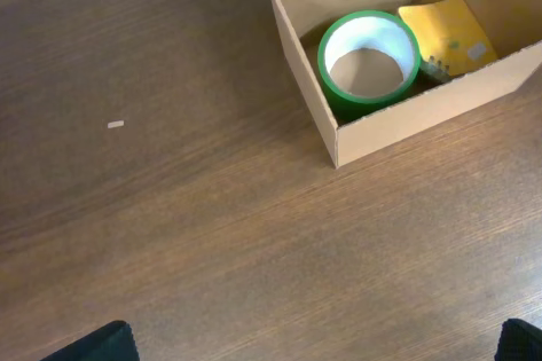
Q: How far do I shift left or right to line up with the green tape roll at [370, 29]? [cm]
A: Probably 5 centimeters right.
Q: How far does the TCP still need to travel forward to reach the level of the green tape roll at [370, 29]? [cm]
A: Still 32 centimeters.
